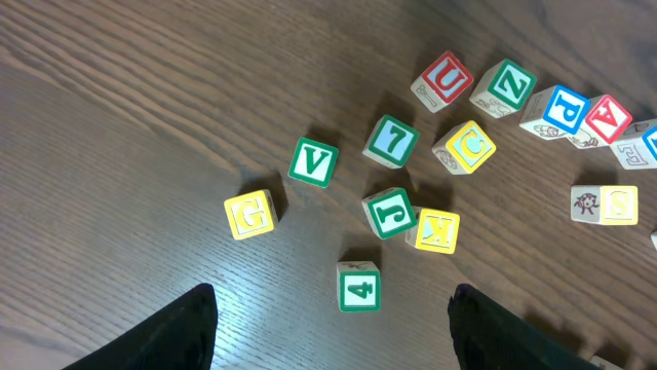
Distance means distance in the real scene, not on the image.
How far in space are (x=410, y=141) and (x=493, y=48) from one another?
120mm

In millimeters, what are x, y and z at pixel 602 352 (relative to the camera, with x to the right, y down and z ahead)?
(234, 143, 285)

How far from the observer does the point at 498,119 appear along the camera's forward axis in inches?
11.02

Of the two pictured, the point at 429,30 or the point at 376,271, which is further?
the point at 429,30

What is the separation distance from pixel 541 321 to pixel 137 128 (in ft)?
1.22

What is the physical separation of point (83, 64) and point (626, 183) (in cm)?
46.4

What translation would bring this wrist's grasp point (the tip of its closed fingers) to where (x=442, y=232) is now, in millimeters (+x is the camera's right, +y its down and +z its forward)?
(84, 1, 152)

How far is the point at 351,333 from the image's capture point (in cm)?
27.5

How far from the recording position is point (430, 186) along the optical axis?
0.910 ft

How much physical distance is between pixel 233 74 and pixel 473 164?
0.20 meters

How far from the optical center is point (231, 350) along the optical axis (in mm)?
270

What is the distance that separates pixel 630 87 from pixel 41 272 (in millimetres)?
513

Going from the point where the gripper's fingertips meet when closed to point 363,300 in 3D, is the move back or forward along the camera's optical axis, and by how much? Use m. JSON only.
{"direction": "forward", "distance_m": 0.149}

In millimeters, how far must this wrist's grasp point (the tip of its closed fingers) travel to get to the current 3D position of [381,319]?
201

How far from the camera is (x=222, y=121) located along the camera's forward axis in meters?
0.27

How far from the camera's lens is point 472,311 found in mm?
79

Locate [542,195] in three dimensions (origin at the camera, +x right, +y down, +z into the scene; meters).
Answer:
(0.180, 0.009, 0.282)

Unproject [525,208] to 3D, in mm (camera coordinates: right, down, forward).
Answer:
(165, 19, 281)

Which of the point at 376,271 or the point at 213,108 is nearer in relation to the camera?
the point at 376,271

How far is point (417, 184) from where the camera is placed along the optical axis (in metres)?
0.28

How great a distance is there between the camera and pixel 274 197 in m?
0.27

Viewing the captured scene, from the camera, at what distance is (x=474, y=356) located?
0.267 feet

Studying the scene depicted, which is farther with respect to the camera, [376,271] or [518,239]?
[518,239]

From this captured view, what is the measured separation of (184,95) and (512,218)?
290 mm

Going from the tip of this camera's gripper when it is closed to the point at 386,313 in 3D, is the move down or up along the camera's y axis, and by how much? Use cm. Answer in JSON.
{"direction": "down", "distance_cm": 7.3}
